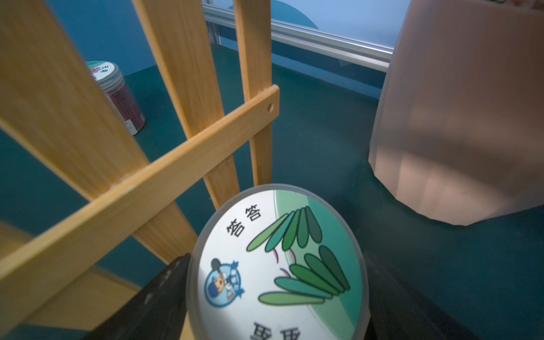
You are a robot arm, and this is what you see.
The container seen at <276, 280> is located 0.6 in from the end effector's fingertips.
